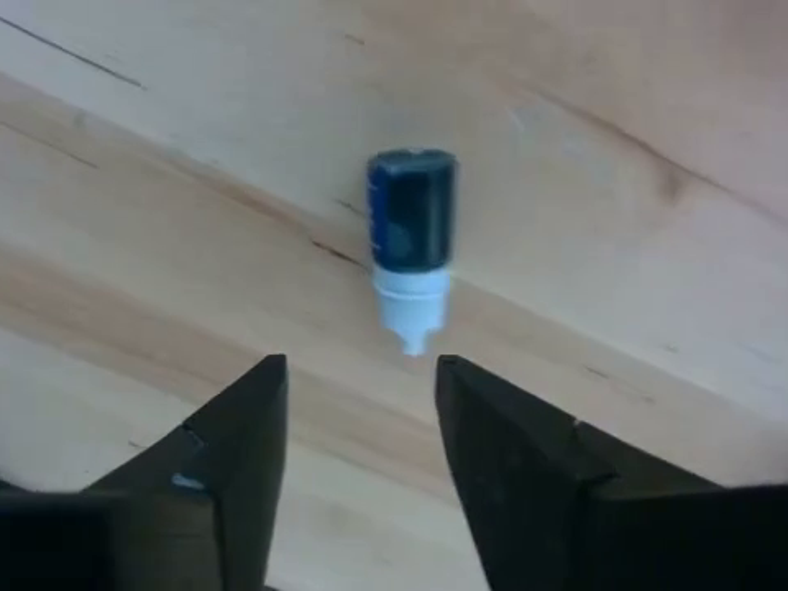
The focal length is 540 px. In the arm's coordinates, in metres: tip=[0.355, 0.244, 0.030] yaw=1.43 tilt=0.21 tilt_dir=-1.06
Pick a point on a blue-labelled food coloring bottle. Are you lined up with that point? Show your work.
Blue-labelled food coloring bottle: at (411, 238)
Spot straight below the gripper: (383, 323)
Offset right in the picture ~ 0.005 m
Offset up in the picture ~ 0.023 m
Picture right, in the arm's axes = (cos(yaw), sin(yaw)) = (cos(1.43), sin(1.43)) = (0.140, 0.990)
Picture up, in the arm's axes = (-sin(yaw), cos(yaw)) = (-0.990, 0.140)
Move = offset right * picture right + offset up * picture up = 0.005 * (0.140, 0.990) + 0.023 * (-0.990, 0.140) = (-0.022, 0.008) m
New position = tip + move = (0.355, 0.244) + (-0.022, 0.008) = (0.333, 0.252) m
Length of the move = sqrt((-0.022)**2 + 0.008**2) = 0.023 m
Lined up (within 0.02 m)? 0.023 >= 0.02, so no
